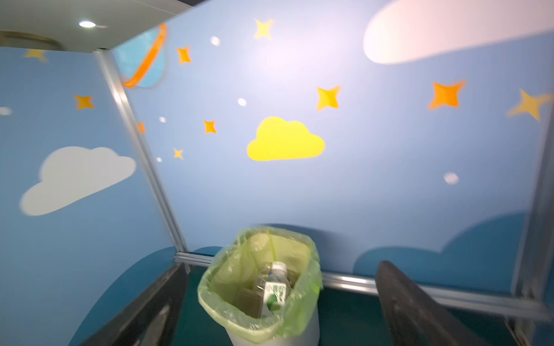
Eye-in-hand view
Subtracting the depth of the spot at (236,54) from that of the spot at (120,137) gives 20 centimeters.
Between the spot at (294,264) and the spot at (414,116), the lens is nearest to the spot at (414,116).
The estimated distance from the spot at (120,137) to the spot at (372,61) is 86 centimeters.
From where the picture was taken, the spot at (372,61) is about 43 centimeters away.
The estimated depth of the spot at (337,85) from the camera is 47 centimeters.
